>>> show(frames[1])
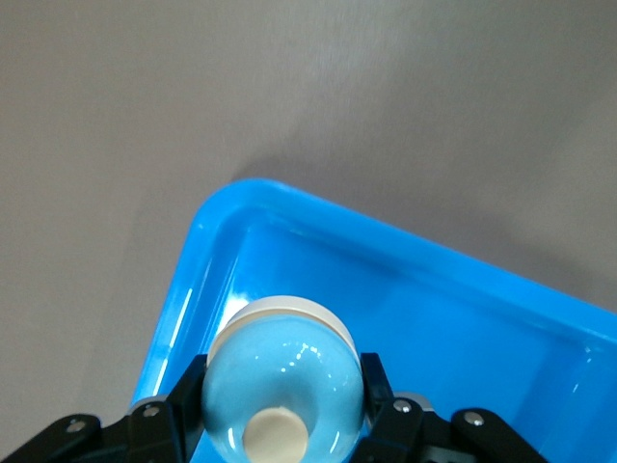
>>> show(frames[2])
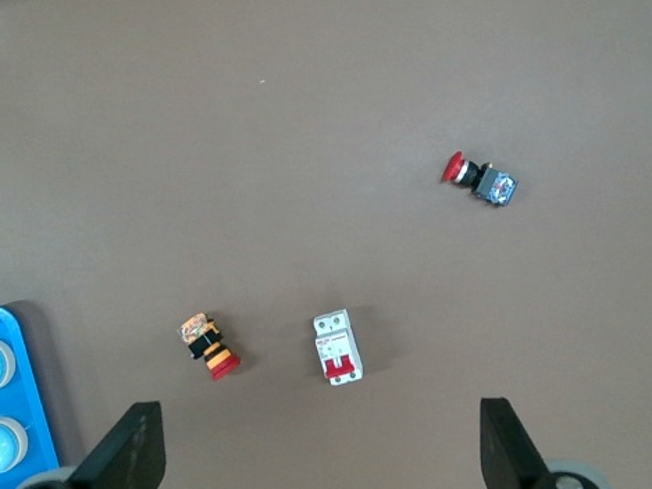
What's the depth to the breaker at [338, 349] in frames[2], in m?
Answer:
About 0.590 meters.
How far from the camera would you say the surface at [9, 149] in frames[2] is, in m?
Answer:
I'd estimate 0.682 meters.
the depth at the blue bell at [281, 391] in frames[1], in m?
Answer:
0.112 meters or so.
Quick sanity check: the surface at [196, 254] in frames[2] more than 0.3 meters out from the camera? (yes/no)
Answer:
yes
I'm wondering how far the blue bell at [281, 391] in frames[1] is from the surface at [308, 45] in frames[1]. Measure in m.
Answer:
I get 0.175 meters.
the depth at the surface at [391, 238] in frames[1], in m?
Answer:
It's 0.186 meters away.
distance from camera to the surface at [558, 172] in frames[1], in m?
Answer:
It's 0.208 meters away.
